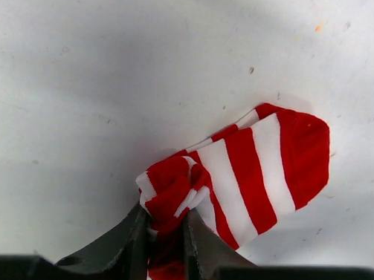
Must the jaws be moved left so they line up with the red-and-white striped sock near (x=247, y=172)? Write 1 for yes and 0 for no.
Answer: 0
